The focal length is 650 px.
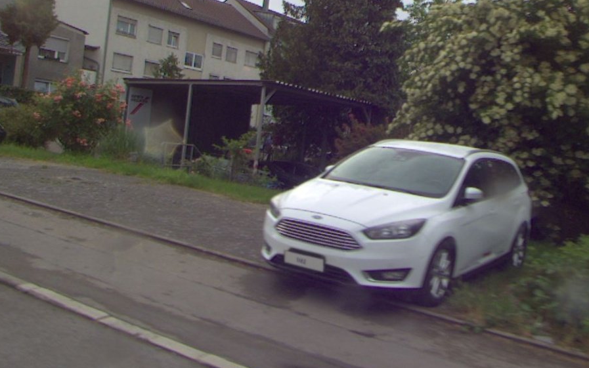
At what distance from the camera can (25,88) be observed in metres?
34.1

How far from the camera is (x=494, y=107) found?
1090cm

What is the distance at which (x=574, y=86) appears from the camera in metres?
9.95

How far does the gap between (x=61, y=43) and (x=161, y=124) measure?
15186mm

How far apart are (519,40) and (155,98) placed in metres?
20.6

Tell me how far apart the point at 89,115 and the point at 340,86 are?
14245 mm

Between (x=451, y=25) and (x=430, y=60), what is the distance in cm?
75

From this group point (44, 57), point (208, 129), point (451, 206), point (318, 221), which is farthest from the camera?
point (44, 57)

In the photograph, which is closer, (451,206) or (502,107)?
(451,206)

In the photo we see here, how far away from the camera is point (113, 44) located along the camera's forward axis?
48101 mm

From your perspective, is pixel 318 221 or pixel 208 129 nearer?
pixel 318 221

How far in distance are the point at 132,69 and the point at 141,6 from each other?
15.1ft

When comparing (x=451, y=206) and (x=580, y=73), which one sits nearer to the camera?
(x=451, y=206)

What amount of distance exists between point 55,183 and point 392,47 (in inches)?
820

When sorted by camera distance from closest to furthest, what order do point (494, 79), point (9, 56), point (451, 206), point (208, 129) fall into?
1. point (451, 206)
2. point (494, 79)
3. point (208, 129)
4. point (9, 56)

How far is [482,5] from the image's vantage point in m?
10.7

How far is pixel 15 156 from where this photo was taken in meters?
15.2

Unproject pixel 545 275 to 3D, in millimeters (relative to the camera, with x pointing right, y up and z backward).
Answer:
(2397, -847, -6070)

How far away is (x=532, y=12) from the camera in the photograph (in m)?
10.8

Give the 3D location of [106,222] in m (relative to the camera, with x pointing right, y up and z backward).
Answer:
(-2.32, -0.45, -8.36)

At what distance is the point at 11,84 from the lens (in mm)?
37920

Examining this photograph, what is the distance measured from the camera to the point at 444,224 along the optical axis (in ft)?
19.2

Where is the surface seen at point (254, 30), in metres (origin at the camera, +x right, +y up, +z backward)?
(-3.77, 14.08, -61.50)
